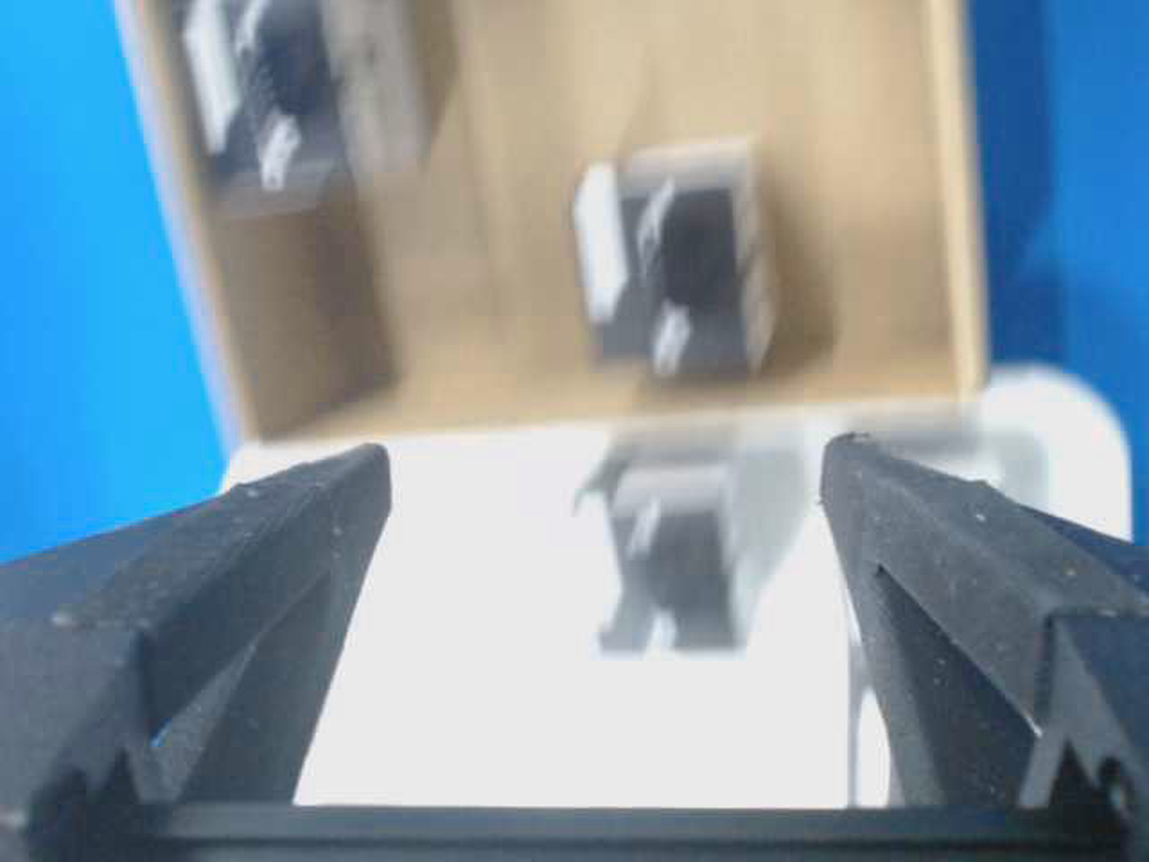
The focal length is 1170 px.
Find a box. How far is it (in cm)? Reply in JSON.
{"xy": [408, 306], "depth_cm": 40.9}
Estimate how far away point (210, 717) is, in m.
0.119
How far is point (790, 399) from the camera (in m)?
0.329
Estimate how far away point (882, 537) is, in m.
0.136
